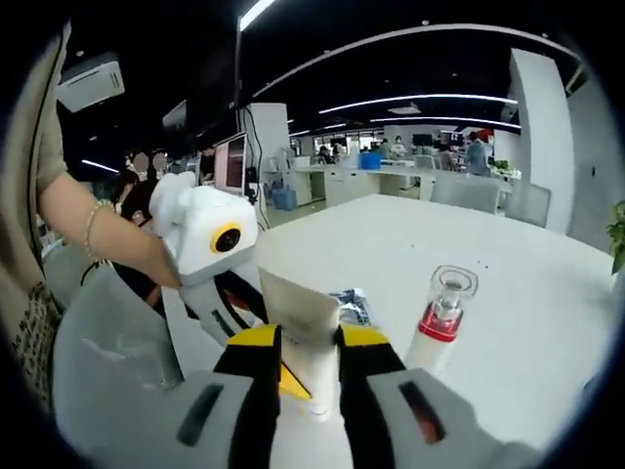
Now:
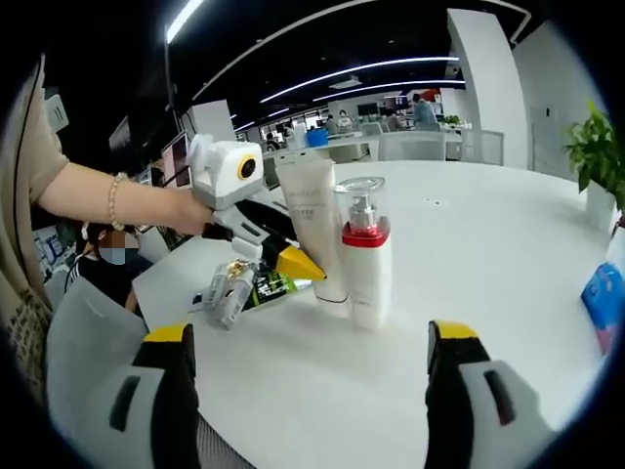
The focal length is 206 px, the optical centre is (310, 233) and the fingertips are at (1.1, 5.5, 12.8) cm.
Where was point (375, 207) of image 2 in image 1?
[462, 306]
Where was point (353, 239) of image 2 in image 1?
[430, 331]
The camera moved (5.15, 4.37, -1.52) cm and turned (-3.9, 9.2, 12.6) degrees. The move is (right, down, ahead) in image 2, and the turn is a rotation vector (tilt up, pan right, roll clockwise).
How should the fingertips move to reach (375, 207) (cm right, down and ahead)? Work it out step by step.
Match in image 1: (462, 306)
Lens distortion: too large to triangulate
Depth by eye ≈ 15.7 cm
Right of the camera ≈ 5.2 cm
Down from the camera ≈ -2.1 cm
From the fingertips = (right, down, depth) − fingertips = (5.2, -2.1, 15.7) − (1.1, 5.5, 12.8) = (4.1, -7.6, 2.9) cm
Would the fingertips close on that exact spot? no
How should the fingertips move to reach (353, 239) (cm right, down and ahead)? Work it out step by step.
Match in image 1: (430, 331)
Lens distortion: too large to triangulate
Depth by eye ≈ 16.4 cm
Right of the camera = (x − centre x) × depth / focal length = (353 − 310) × 16.4 / 206 = 3.4 cm
Down from the camera = (y − centre y) × depth / focal length = (239 − 233) × 16.4 / 206 = 0.5 cm
From the fingertips = (right, down, depth) − fingertips = (3.4, 0.5, 16.4) − (1.1, 5.5, 12.8) = (2.3, -5.0, 3.6) cm
Would the fingertips close on that exact spot? no
